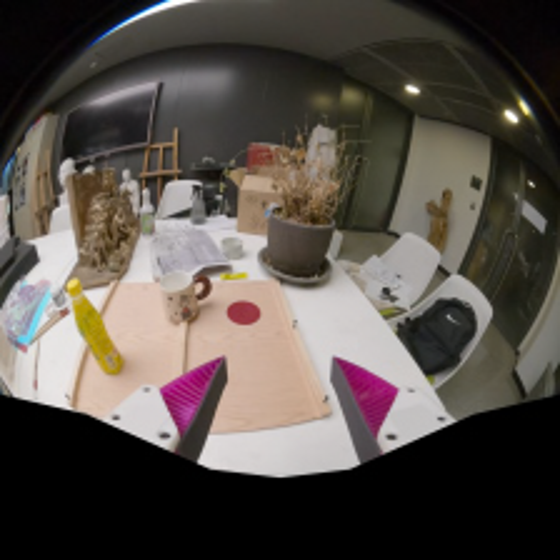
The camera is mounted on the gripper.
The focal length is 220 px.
**Question:** Who's farther from the camera here, point (448, 223) or the small cup located at (198, 298)? If something is missing from the image, reply "none".
**Answer:** Point (448, 223) is further away.

**Question:** Where along the depth axis is point (453, 281), counting from the camera?
**Answer:** Point (453, 281) sits about 932 mm away.

**Question:** Locate a round dark red disc and estimate the distance from the camera (millimeters). If something is missing from the image, reply "none".
**Answer:** (243, 313), 580 mm

**Question:** does point (428, 346) exceed 440 mm in distance from the camera
**Answer:** Yes

**Question:** Locate the desk and estimate the distance from the camera (millimeters). If something is missing from the image, reply "none".
**Answer:** (296, 451), 296 mm

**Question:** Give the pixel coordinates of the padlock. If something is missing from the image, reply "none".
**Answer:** none

